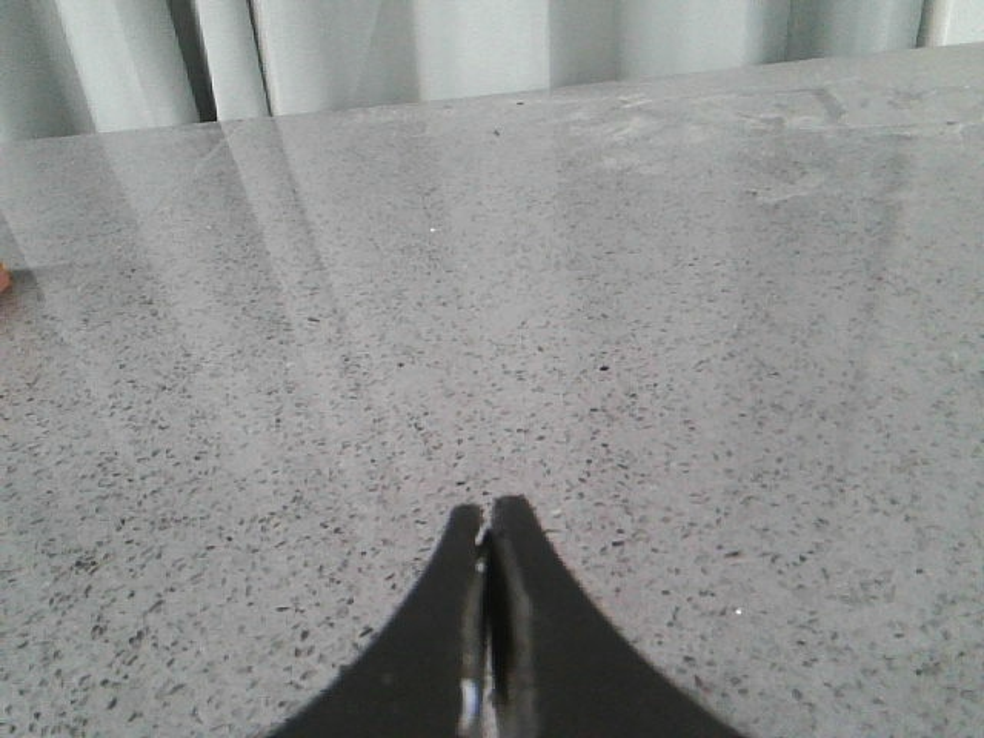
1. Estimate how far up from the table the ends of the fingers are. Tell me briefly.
The drop is 2.4 inches.
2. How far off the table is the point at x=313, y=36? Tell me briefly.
It's 2.2 inches up.
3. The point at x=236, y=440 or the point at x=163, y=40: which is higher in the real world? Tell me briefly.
It's the point at x=163, y=40.
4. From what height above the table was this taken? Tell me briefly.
The camera is at 5.9 inches.
